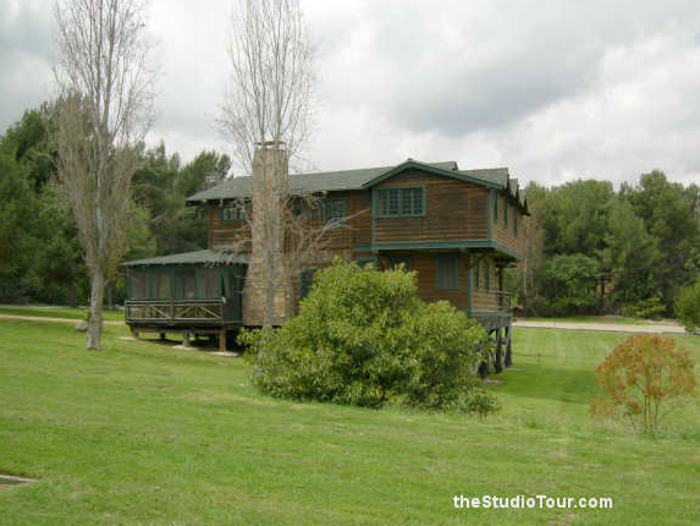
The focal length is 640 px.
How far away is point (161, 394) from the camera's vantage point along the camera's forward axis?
11952mm

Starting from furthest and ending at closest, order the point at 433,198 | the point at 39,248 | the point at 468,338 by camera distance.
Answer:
the point at 39,248
the point at 433,198
the point at 468,338

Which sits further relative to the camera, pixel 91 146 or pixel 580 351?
pixel 580 351

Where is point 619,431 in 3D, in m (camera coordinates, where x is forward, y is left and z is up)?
(11.40, -4.78, -2.97)

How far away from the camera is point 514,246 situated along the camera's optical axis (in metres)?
27.4

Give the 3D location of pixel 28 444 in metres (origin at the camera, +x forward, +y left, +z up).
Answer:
(7.21, 3.62, -2.04)

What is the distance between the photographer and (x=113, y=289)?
2018 inches

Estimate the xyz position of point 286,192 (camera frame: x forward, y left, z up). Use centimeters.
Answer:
(2026, 201, 222)

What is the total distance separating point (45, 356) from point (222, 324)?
8572 millimetres

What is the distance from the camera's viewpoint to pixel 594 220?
64048mm

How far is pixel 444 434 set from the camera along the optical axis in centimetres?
929

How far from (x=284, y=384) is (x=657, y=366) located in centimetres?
724

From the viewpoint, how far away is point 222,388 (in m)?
14.0

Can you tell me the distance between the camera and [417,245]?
2269cm

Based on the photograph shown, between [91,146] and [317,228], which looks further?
[317,228]

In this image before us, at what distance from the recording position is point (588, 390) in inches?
870

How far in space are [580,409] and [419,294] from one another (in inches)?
301

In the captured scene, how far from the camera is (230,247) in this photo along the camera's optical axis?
23.3m

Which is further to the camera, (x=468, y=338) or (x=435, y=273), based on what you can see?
(x=435, y=273)

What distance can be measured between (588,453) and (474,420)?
3.07 meters

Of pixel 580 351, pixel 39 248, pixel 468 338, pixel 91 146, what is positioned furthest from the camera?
pixel 580 351

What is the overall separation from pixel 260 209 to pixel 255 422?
11.0 m

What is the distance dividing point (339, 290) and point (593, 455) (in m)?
7.23
